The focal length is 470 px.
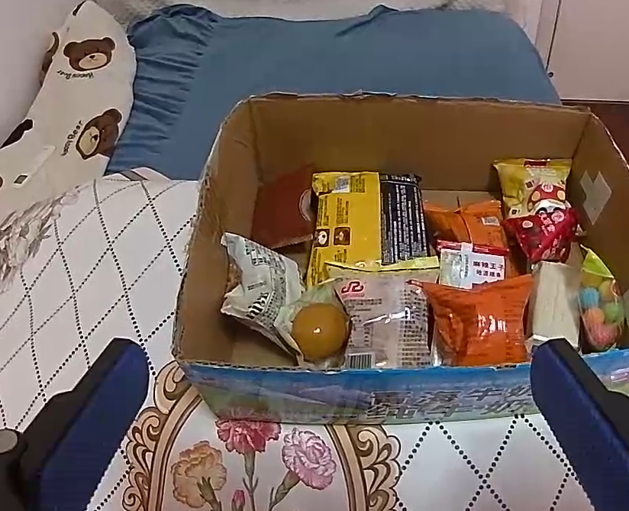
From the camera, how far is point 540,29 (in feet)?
4.976

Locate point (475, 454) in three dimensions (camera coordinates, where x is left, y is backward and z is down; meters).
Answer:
(-0.113, -0.302, 0.146)

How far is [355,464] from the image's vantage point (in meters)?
0.316

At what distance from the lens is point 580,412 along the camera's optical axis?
0.265ft

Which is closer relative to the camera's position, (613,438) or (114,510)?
(613,438)

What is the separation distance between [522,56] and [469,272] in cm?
112.2

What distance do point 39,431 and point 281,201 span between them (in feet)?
1.167

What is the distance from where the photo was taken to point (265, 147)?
42.3 cm

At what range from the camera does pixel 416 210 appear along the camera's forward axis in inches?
15.68

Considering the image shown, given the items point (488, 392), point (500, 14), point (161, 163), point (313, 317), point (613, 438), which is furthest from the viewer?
point (500, 14)

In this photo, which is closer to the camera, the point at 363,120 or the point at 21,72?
the point at 363,120

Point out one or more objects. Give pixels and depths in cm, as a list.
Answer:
- teddy-bear print pillow [59, 129]: 108.5 cm
- grey-white pouch [258, 286]: 33.1 cm
- yellow ball-shaped treat [320, 329]: 32.3 cm
- orange crinkly pack [481, 321]: 29.6 cm
- white packet [556, 305]: 33.1 cm
- red wrapped sweet [548, 232]: 35.9 cm

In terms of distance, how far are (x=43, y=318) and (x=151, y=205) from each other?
16.2cm

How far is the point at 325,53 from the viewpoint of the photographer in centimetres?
126.0

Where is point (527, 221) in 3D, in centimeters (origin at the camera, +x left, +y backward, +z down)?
(-18.6, -37.8, -2.6)

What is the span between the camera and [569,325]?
0.318m

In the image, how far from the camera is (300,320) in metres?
0.327

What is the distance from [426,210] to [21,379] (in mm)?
410
